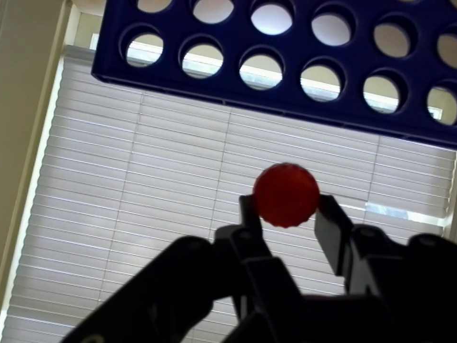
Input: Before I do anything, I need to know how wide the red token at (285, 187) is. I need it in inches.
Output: 1.2 inches.
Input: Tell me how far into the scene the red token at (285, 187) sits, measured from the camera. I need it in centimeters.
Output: 16.1 centimeters.
